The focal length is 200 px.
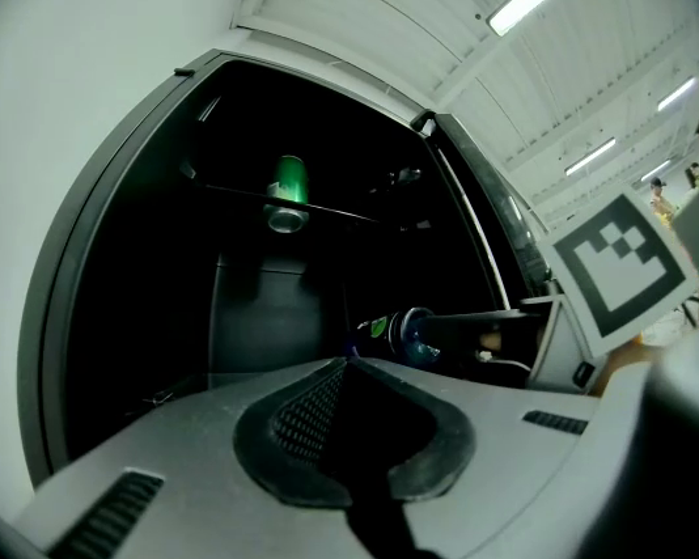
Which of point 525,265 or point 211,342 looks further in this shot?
point 211,342

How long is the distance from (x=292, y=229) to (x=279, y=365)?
0.816 feet

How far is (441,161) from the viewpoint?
0.857 ft

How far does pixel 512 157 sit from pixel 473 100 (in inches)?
56.32

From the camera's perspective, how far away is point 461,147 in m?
0.229

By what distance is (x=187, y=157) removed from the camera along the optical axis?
0.131 m

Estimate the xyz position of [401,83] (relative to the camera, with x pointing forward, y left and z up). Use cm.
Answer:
(124.8, -47.4, 173.1)

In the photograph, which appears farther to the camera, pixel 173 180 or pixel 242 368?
pixel 242 368

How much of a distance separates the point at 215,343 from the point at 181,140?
308mm

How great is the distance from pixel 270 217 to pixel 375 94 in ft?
5.973

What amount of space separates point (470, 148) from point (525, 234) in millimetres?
150

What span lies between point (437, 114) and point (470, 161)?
12.7 centimetres

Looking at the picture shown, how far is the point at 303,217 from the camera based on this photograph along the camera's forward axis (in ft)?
0.815

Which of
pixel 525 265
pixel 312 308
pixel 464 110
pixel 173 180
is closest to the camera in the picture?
pixel 173 180

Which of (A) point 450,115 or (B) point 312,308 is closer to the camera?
(A) point 450,115

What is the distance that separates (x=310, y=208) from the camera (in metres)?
0.223

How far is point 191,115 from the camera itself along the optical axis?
112mm

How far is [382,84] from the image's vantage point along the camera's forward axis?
1.296m

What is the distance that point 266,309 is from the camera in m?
0.361

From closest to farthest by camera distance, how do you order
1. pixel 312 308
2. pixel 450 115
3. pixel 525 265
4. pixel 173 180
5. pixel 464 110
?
pixel 173 180 < pixel 525 265 < pixel 450 115 < pixel 312 308 < pixel 464 110

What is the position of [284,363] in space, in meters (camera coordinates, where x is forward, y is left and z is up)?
(0.348, 0.120, -0.158)

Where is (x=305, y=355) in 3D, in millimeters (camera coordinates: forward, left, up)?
(371, 84, -149)

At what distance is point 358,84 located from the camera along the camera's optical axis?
1183 mm
